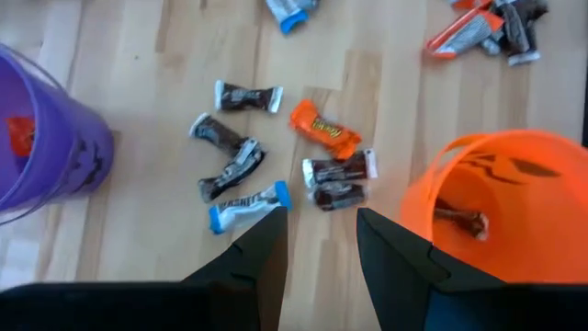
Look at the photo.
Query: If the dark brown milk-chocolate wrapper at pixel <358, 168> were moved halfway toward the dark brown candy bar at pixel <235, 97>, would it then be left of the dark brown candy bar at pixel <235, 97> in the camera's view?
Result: no
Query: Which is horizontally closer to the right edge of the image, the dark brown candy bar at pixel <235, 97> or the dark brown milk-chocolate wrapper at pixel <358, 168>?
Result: the dark brown milk-chocolate wrapper
